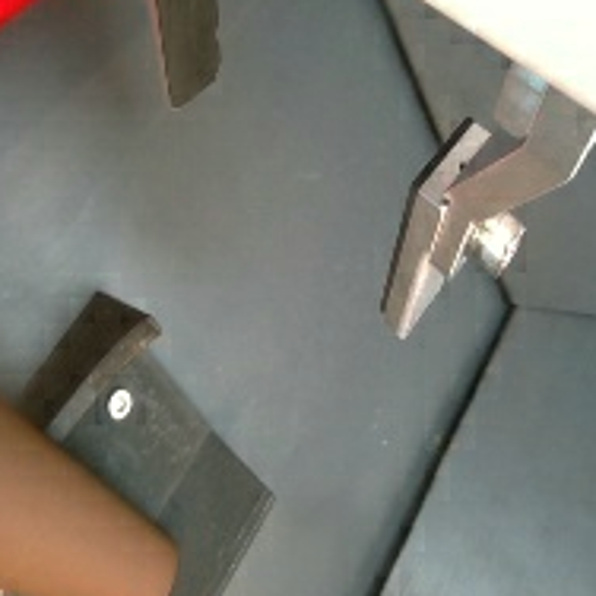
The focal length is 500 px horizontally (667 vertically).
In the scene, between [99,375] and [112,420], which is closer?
[99,375]

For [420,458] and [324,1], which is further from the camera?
[420,458]

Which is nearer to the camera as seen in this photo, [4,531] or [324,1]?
[4,531]

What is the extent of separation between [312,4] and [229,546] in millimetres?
218

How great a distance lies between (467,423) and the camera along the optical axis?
1.170 ft

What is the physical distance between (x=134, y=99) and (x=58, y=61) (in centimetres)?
3.4

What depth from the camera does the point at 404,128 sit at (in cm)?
32.0

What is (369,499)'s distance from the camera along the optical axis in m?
0.325

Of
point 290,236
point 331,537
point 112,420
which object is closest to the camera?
point 112,420

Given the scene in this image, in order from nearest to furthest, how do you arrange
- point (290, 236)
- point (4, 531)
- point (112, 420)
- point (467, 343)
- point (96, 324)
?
point (4, 531) < point (96, 324) < point (112, 420) < point (290, 236) < point (467, 343)

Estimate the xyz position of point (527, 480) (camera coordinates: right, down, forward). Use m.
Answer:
(0.154, 0.092, 0.346)

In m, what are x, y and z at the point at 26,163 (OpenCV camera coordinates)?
(-0.114, -0.043, 0.199)

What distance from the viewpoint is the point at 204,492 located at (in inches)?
9.38

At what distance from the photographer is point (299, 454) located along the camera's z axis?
0.291 meters

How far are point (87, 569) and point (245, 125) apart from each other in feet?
0.561

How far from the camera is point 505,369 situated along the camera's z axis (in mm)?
370

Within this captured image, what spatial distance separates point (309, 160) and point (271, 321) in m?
0.072

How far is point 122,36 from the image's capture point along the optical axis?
0.711ft

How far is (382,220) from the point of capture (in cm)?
31.5

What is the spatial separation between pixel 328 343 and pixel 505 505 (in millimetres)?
152

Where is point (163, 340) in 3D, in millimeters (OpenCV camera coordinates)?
(-66, 16, 238)

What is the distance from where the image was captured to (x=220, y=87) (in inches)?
9.70

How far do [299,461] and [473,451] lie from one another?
13.4 cm
